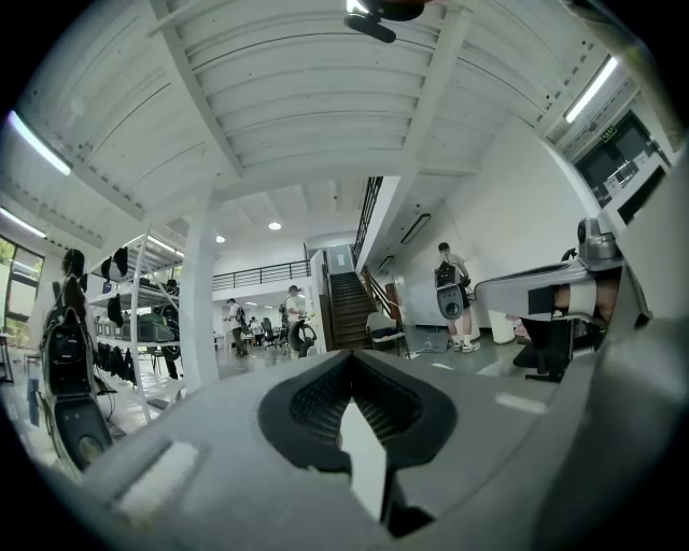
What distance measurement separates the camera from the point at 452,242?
2734 millimetres

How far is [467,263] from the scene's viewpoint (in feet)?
8.010

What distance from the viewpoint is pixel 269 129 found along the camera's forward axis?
1185 mm

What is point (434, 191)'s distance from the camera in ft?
8.043

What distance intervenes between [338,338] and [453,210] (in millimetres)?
3503

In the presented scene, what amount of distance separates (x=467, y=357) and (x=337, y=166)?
2651mm

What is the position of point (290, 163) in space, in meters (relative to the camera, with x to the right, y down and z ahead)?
(-0.608, -1.159, 1.507)

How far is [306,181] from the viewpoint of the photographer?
1.647 meters

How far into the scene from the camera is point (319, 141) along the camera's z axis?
1.440 meters

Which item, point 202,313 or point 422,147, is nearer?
point 202,313

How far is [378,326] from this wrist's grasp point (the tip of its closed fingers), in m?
2.317

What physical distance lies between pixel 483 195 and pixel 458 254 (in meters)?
1.146

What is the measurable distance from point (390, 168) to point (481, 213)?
1598mm

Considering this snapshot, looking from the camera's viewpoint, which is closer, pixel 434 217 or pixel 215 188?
pixel 215 188

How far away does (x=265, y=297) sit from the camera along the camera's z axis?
478.4cm

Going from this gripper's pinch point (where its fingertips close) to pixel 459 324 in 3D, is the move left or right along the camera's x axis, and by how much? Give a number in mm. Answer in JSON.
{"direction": "right", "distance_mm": 1717}

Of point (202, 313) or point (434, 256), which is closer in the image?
point (202, 313)

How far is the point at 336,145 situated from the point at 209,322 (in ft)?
7.221

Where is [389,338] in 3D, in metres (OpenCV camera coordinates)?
(0.562, 0.902, 2.027)

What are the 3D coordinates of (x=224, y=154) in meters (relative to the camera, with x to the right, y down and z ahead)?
(-1.165, -1.111, 1.128)

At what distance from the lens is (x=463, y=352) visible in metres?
1.743

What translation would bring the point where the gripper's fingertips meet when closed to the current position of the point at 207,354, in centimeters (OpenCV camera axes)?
(-121.6, 67.6, 94.6)

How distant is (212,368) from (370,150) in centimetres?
274.9

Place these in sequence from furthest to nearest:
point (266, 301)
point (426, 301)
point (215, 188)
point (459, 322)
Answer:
point (266, 301) → point (426, 301) → point (459, 322) → point (215, 188)

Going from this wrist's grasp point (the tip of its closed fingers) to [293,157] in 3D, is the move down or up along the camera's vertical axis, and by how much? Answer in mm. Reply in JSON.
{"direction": "up", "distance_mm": 1303}

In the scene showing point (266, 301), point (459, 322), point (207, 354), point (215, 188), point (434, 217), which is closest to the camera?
point (207, 354)

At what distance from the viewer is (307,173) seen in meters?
1.553
